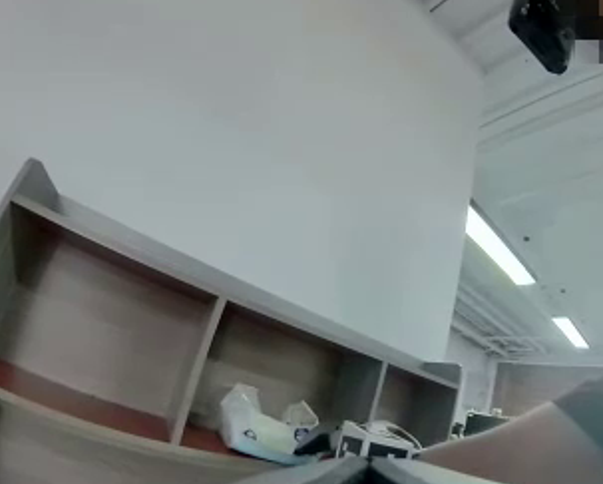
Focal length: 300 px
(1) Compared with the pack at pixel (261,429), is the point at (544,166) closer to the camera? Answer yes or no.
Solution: No.
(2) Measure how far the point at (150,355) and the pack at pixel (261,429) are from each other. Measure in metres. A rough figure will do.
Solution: 0.21m.
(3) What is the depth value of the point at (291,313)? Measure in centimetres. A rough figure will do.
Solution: 56cm.
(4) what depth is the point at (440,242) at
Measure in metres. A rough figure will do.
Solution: 0.87m.
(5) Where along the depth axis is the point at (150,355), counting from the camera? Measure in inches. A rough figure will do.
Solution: 18in.
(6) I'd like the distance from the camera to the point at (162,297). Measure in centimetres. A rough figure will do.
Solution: 48cm.
